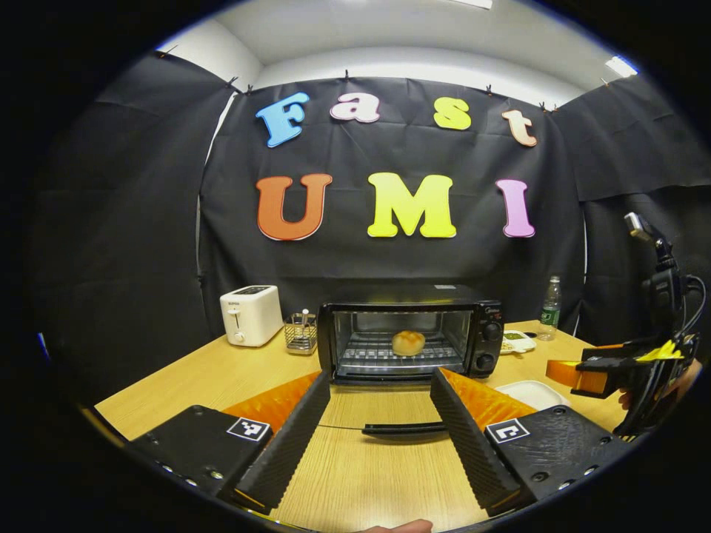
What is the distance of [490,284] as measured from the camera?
31.49 inches

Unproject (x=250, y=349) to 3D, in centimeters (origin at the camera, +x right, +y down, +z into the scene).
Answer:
(-28.7, 24.5, 55.5)

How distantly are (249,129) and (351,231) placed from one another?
73.6 cm

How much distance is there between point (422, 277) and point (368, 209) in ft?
1.142

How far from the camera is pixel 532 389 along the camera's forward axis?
28.1 centimetres

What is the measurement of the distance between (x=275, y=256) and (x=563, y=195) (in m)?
1.257

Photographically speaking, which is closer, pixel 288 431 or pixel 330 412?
pixel 288 431

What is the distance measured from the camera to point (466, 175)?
79.7 centimetres

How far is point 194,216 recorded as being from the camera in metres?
0.755

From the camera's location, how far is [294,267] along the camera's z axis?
2.768ft

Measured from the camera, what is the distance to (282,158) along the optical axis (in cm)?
84.5

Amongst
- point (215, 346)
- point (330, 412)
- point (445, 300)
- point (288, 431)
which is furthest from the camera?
point (215, 346)

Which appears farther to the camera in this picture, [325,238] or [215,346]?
[325,238]

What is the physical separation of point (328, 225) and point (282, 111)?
694 millimetres

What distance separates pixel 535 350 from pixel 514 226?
1.872 ft

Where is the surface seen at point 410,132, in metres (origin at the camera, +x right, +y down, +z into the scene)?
(0.207, -0.630, 0.813)

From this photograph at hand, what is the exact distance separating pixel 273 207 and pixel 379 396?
786 mm

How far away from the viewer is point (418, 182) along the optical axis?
2.722 feet

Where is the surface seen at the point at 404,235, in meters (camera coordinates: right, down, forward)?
(0.174, -0.130, 0.835)

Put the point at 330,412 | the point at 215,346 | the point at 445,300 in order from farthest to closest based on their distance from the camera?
the point at 215,346, the point at 445,300, the point at 330,412

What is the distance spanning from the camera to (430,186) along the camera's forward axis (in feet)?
2.682

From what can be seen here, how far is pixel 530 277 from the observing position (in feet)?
2.514
